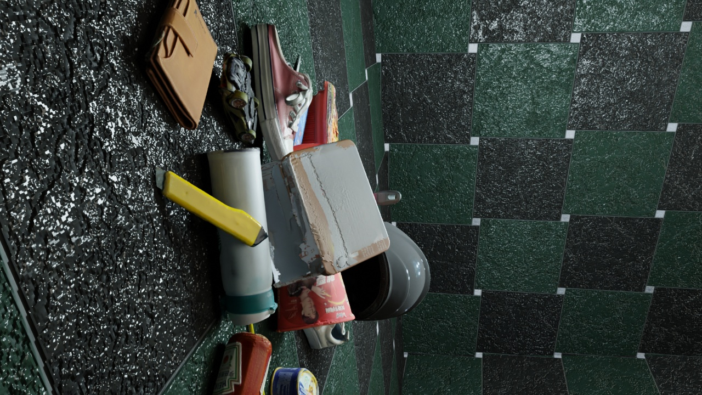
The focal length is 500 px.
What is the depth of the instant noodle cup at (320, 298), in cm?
87.7
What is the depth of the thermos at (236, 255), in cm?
64.9
